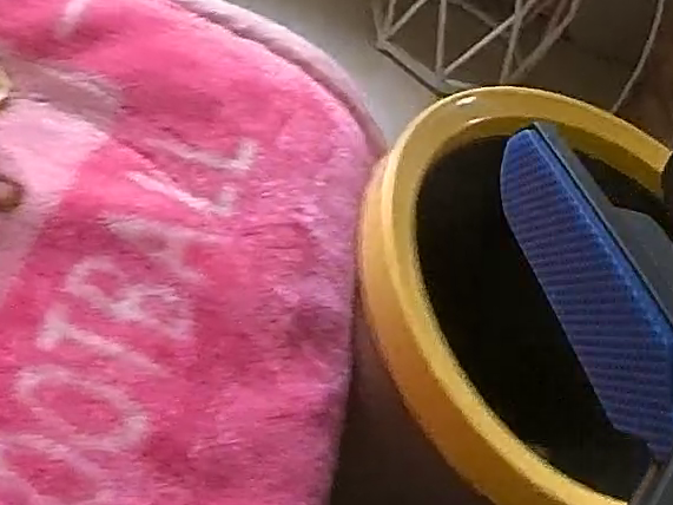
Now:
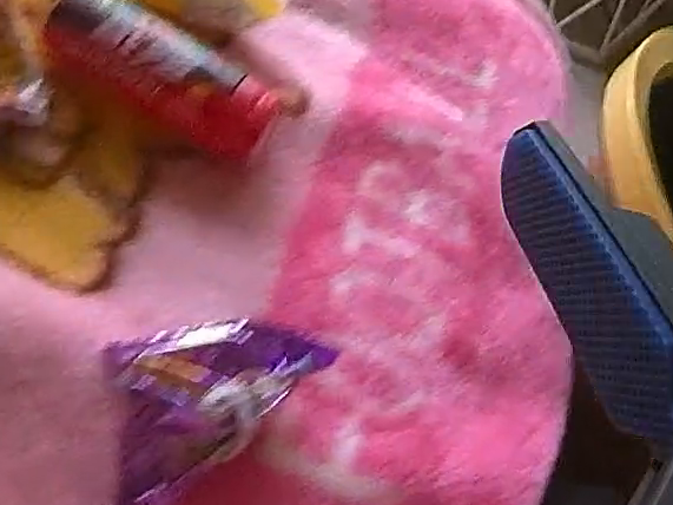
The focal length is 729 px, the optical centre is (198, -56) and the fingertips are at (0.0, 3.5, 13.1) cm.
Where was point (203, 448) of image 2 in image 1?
out of view
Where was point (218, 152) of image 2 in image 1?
out of view
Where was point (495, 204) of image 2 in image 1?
[231, 296]
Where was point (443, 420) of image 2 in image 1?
out of view
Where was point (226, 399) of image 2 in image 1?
out of view
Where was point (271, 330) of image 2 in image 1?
out of view
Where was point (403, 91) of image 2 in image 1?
[138, 180]
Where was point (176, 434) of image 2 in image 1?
out of view
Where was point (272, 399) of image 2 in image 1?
out of view
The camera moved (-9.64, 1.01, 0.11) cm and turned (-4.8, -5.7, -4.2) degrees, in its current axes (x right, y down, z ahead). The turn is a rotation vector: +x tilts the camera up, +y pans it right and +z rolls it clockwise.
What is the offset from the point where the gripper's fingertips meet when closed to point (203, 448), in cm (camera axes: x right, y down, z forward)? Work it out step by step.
Match in image 1: out of view, so can't triangulate
Depth by eye ≈ 15.1 cm
Right of the camera ≈ 0.1 cm
Down from the camera ≈ 12.6 cm
From the fingertips = (right, down, depth) - fingertips = (0.1, 12.6, 15.1) - (0.0, 3.5, 13.1) = (0.1, 9.1, 2.0) cm
Between the fingers? no
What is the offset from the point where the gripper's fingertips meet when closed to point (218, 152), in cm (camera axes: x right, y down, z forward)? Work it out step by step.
Match in image 1: out of view, so can't triangulate
Depth by eye ≈ 25.5 cm
Right of the camera ≈ 0.7 cm
Down from the camera ≈ 7.5 cm
From the fingertips = (right, down, depth) - fingertips = (0.7, 7.5, 25.5) - (0.0, 3.5, 13.1) = (0.7, 4.0, 12.4) cm
Between the fingers? no
